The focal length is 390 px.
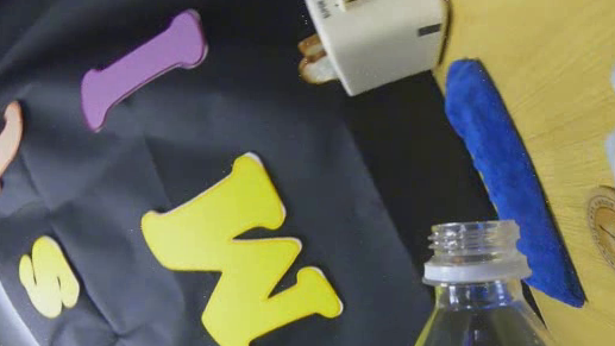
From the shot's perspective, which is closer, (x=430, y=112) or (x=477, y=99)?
(x=477, y=99)

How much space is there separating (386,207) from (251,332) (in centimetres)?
35.9

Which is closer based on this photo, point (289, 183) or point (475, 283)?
point (475, 283)

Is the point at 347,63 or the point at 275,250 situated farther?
the point at 275,250

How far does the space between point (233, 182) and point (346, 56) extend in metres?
0.32

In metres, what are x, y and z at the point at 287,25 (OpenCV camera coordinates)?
(-0.063, -0.287, 0.625)

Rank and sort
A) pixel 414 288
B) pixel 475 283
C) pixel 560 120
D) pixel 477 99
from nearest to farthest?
pixel 475 283 → pixel 560 120 → pixel 477 99 → pixel 414 288

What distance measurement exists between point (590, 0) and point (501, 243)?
214 millimetres

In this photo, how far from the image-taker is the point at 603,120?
21.5cm

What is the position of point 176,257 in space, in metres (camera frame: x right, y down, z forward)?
(-0.258, 0.154, 0.674)

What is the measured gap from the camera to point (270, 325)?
63.3 centimetres

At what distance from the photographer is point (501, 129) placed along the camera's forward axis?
1.304 ft

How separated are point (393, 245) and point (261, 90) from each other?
1.195 feet

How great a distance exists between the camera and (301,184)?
61.6cm

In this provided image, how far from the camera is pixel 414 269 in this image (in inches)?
22.04

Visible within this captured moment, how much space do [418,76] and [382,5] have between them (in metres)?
0.23

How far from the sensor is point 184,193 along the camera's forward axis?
2.169ft

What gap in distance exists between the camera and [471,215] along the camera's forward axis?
0.55m

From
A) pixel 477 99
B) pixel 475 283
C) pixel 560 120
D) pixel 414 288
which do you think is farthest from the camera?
pixel 414 288

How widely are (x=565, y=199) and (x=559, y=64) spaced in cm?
17.2

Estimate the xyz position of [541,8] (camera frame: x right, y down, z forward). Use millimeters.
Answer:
(162, -163, 239)

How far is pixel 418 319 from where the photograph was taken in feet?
1.84

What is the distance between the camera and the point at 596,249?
0.29 metres
